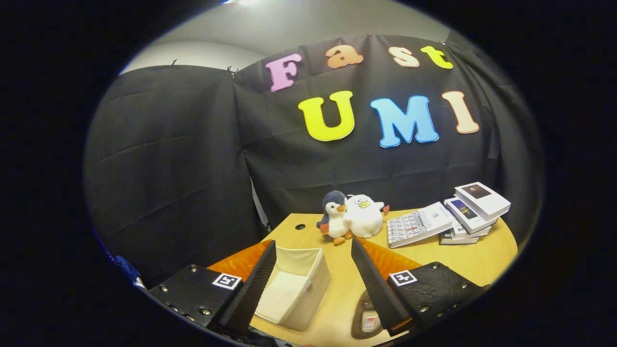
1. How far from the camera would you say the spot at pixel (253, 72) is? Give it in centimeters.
87 centimeters
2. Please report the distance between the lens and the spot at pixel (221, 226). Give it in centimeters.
86 centimeters
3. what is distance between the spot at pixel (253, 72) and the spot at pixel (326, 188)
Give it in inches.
45 inches
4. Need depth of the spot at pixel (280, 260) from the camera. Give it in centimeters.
44 centimeters
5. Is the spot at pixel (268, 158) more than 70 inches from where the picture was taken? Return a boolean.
false
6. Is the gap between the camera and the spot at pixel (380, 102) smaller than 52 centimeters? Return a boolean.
false
